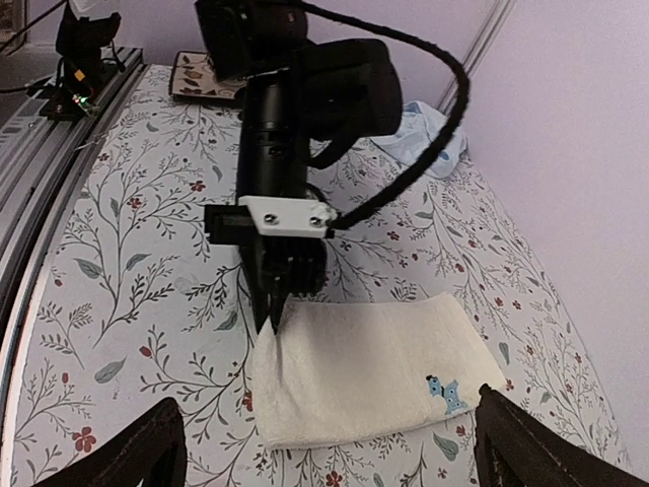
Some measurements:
Q: 320 millimeters forward along the gripper axis — would that still leave it short of the small blue dog motif? (yes/no)
A: No.
Q: How far forward, along the gripper's axis, is the cream towel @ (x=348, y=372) from the tips of the jaws (millimeters)?
A: Approximately 141 millimeters.
Q: Should the end effector go left or right so it's aligned with the small blue dog motif?
A: Right.
Q: how much do we shift the wrist sideways to center the fingers on the cream towel
(in millimeters)
A: 18 millimeters right.
